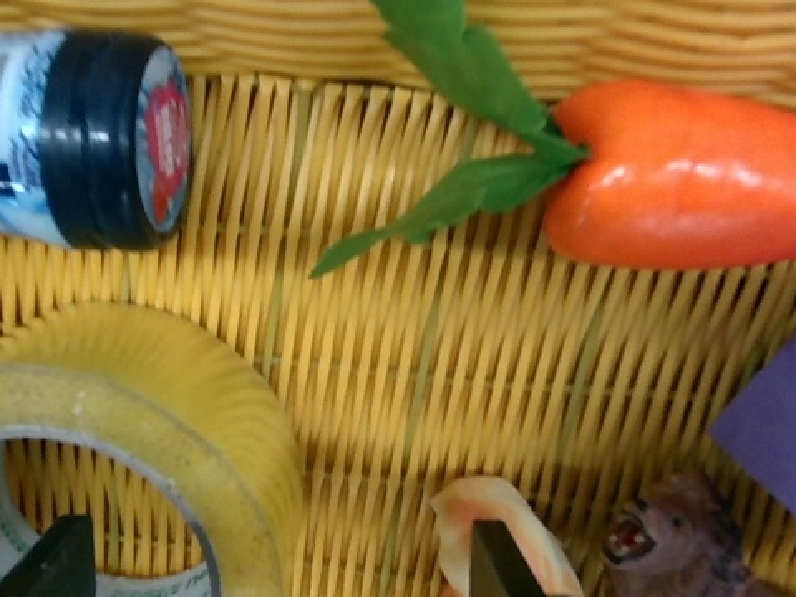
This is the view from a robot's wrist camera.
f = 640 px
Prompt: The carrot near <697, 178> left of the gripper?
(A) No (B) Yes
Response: (A)

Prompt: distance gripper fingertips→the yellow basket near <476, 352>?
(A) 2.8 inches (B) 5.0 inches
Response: (A)

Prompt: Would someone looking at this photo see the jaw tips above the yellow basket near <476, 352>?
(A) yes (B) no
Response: (B)

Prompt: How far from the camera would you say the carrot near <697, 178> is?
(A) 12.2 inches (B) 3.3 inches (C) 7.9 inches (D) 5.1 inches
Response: (D)

